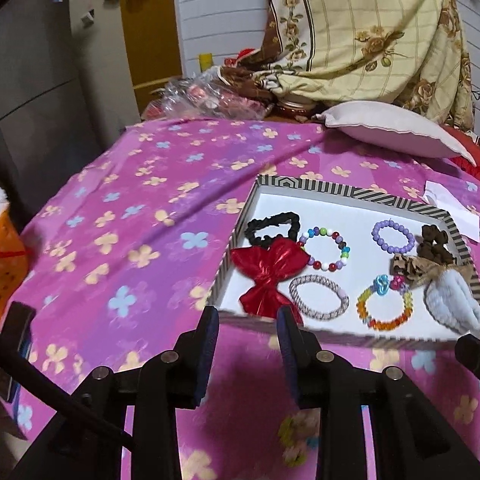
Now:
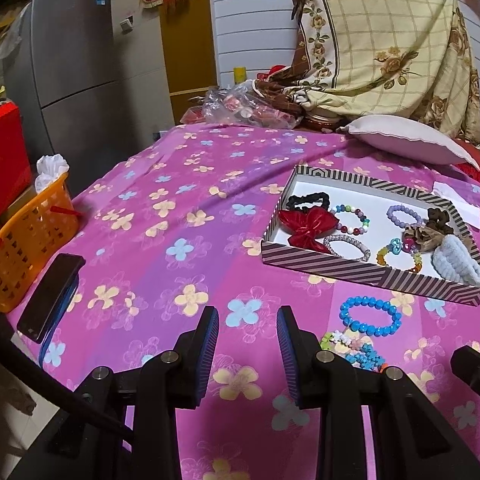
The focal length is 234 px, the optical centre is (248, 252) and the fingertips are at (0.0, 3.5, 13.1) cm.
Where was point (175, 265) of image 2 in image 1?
[117, 323]
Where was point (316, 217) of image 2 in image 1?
[281, 255]
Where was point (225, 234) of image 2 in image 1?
[171, 279]
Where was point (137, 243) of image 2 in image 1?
[79, 293]
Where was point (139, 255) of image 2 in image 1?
[82, 308]
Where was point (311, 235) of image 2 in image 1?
[273, 284]
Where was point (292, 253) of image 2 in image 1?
[246, 319]
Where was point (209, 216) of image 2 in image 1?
[154, 252]
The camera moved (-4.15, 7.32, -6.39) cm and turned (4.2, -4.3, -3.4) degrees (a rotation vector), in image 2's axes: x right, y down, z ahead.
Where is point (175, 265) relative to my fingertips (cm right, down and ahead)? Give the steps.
Same point in image 1: (117, 323)
Lens distortion: too large to triangulate
Estimated depth ≈ 29.8 cm
Right of the camera ≈ -9.8 cm
Down from the camera ≈ 1.6 cm
From the fingertips = (right, down, depth) − fingertips = (-9.8, 1.6, 29.8) − (0.0, 3.5, 13.1) = (-9.8, -1.9, 16.7) cm
Between the fingers? no
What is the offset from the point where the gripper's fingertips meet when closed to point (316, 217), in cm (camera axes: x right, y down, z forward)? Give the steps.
Same point in image 1: (281, 255)
Lens distortion: small
Without the rotation = (281, 255) rotated by (-4.2, 4.3, 3.4) degrees = (299, 275)
Disparity in y = 275 − 217 = 58 px
Pixels from centre = 275 − 252 = 23 px
Depth = (focal length × move down − pixels from centre × move ahead) / disparity = (234 × 7.32 − 23 × (-6.39)) / 58 = (1712.88 − (-146.97)) / 58 = 1859.85 / 58 = 32.1 cm
Right of the camera ≈ 9.7 cm
Down from the camera ≈ -5.0 cm
From the fingertips = (right, down, depth) − fingertips = (9.7, -5.0, 32.1) − (0.0, 3.5, 13.1) = (9.7, -8.5, 19.0) cm
Between the fingers? no
